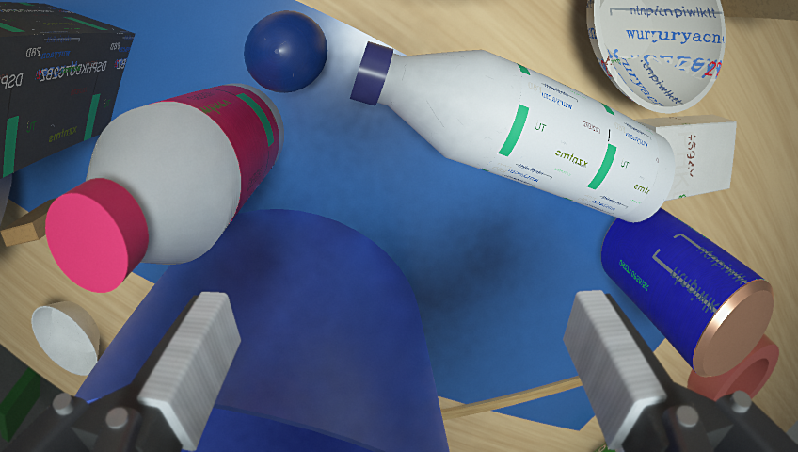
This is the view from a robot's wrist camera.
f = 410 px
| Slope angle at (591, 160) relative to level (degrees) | 4 deg |
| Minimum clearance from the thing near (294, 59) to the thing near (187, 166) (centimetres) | 0.7 cm |
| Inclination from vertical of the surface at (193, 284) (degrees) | 0 deg |
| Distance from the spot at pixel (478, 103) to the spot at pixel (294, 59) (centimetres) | 8.6 cm |
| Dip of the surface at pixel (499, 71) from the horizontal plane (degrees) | 46 deg |
